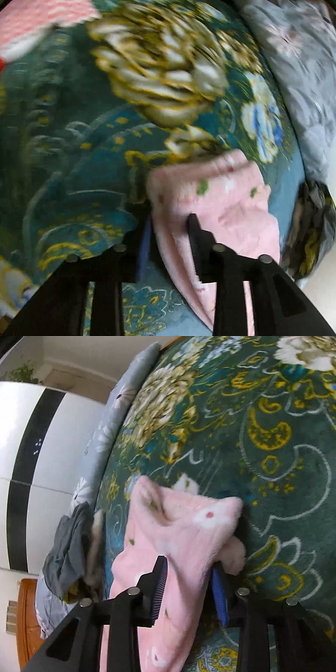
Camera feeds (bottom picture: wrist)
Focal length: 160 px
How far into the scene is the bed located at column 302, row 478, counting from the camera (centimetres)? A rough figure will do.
About 10 centimetres.

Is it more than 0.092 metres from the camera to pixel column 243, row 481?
Yes.

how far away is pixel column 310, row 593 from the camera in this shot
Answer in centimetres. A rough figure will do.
About 7 centimetres.

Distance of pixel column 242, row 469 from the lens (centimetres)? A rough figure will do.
About 15 centimetres.

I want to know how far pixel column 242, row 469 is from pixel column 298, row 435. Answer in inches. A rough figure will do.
About 3 inches.

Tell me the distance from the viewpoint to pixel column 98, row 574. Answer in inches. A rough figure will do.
About 17 inches.

